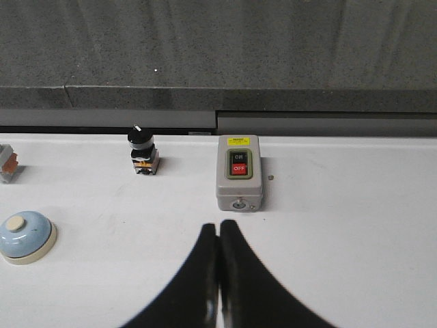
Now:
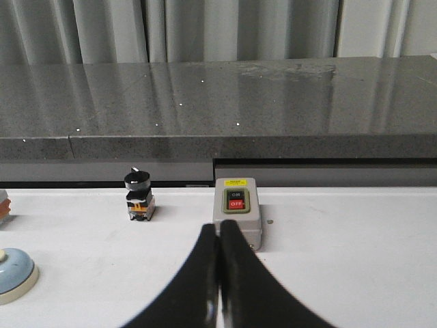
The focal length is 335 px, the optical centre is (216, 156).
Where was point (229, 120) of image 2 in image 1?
[232, 65]
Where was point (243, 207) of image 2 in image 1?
[246, 172]
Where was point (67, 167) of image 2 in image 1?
[66, 113]
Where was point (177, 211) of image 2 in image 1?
[181, 164]
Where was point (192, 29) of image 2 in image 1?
out of view
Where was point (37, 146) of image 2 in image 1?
[33, 95]
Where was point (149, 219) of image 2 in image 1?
[154, 173]
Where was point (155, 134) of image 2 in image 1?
[155, 84]
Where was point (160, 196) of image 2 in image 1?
[163, 146]
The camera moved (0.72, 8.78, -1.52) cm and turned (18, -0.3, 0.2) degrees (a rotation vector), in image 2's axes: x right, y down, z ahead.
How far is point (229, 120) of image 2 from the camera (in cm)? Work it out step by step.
Same point in image 1: (232, 65)
Lens distortion: small
Without the rotation = (232, 65) rotated by (-18, 0.3, -0.2) degrees = (233, 172)
Parallax in y = 172 - 120 = 52 px
Pixels from centre = 172 - 156 = 16 px
Depth = (focal length · move down - pixels from centre · move ahead) / parallax = (335 · 8.78 - 16 · (-1.52)) / 52 = (2941.3 - (-24.32)) / 52 = 2965.62 / 52 = 57.0 cm
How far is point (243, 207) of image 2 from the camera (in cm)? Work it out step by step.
Same point in image 1: (246, 172)
Lens distortion: small
Without the rotation = (246, 172) rotated by (-18, 0.3, -0.2) degrees = (250, 283)
Parallax in y = 283 - 207 = 76 px
Pixels from centre = 283 - 156 = 127 px
Depth = (focal length · move down - pixels from centre · move ahead) / parallax = (335 · 8.78 - 127 · (-1.52)) / 76 = (2941.3 - (-193.04)) / 76 = 3134.34 / 76 = 41.2 cm
